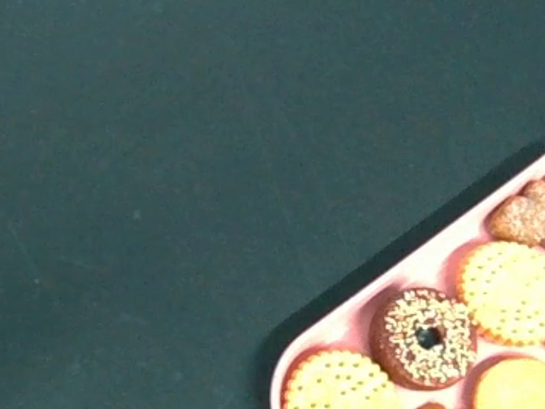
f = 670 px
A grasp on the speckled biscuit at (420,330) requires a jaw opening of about 43 mm.
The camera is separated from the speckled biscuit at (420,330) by 281 mm.
